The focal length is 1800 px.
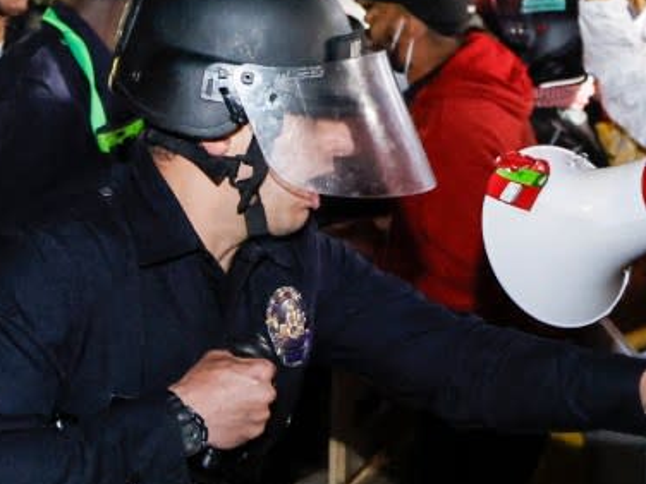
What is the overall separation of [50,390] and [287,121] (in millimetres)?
626

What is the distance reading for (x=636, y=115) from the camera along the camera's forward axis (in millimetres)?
6364

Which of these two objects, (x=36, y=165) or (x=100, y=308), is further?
(x=36, y=165)

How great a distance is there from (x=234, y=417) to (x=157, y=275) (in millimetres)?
339

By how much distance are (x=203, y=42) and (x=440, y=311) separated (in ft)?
2.41

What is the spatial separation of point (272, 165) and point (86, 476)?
650 mm

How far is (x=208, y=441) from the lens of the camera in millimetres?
2833

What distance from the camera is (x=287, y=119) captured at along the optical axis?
3.09 m

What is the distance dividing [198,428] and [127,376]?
9.5 inches

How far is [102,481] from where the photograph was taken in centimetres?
275

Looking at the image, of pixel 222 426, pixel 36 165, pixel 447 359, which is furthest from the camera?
pixel 36 165

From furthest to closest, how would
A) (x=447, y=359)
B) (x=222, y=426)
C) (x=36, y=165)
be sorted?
1. (x=36, y=165)
2. (x=447, y=359)
3. (x=222, y=426)

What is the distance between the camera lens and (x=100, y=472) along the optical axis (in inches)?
108

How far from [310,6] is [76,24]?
2.08m

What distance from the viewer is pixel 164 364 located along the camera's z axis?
10.00ft

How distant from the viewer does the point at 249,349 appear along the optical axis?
3.01 m

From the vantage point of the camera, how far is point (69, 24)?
16.7ft

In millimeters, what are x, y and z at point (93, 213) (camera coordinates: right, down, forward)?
(-388, -48, 3035)

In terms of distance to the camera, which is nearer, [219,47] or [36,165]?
[219,47]

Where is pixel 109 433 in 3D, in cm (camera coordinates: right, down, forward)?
(-33, 30, 278)

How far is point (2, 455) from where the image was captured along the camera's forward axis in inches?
106

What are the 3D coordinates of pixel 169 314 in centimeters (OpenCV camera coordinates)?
(-26, 12, 307)
